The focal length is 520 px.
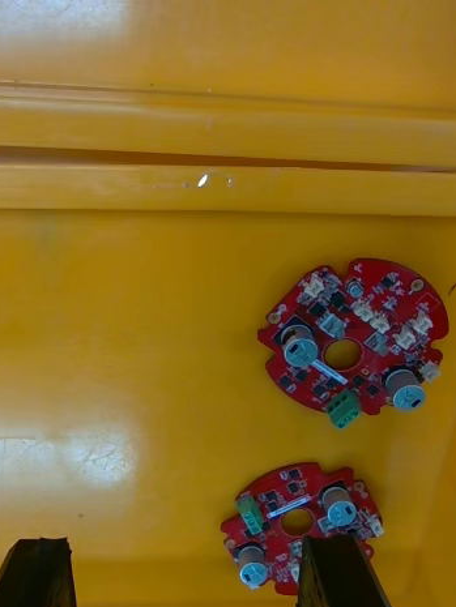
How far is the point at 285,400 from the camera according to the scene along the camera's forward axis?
0.283 meters

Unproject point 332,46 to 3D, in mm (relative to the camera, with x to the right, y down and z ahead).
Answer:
(44, -110, 223)

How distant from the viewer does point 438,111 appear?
237 millimetres

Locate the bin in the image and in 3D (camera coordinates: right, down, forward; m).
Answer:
[84,337], at (-0.073, 0.017, 0.255)

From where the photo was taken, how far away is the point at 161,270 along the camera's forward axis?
247 millimetres

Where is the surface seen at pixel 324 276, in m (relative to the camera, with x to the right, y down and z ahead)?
(0.045, -0.013, 0.247)

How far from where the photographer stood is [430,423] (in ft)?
0.987

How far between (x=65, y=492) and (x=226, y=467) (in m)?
0.094

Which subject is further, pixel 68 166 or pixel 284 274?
pixel 284 274

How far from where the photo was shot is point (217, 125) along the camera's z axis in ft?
0.547

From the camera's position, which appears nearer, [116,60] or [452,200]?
[452,200]

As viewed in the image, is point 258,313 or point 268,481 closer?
point 258,313

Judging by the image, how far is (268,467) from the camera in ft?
0.981

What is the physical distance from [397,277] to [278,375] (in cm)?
7.7

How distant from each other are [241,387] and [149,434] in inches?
2.26

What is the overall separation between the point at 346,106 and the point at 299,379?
0.442 feet

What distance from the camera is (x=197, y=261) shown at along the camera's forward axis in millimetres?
248

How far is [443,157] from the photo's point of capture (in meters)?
0.180
